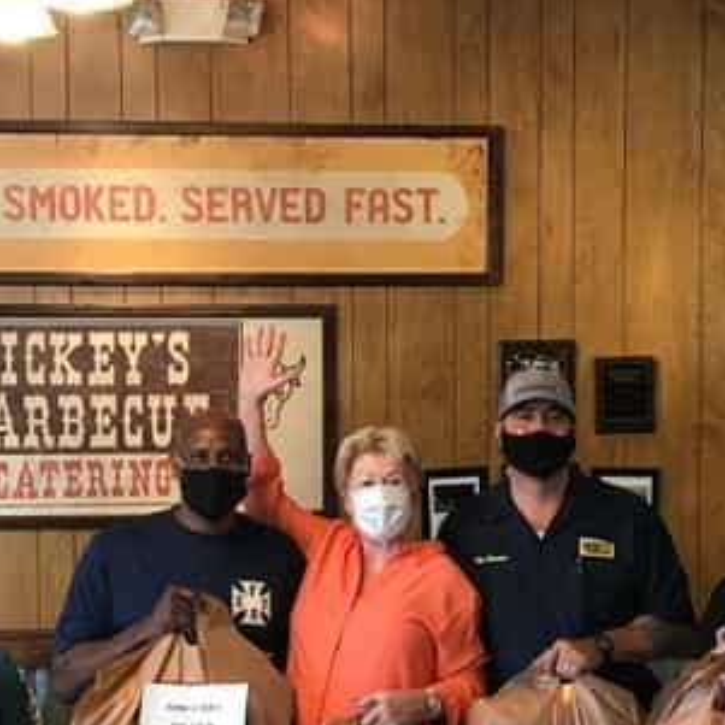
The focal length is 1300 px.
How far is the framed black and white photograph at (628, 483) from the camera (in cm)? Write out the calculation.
Endpoints: (593, 469), (659, 501)
Real size ≈ 22.4 cm
Apparent size = sqrt((659 - 593)^2 + (501 - 469)^2) = 73 px
Distance = focal length * real size / apparent size = 1300 * 22.4 / 73 = 398.9 cm
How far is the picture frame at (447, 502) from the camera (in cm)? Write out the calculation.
Endpoints: (436, 467), (436, 539)
Real size ≈ 21.6 cm
Apparent size = 539 - 467 = 72 px
Distance = focal length * real size / apparent size = 1300 * 21.6 / 72 = 390.0 cm
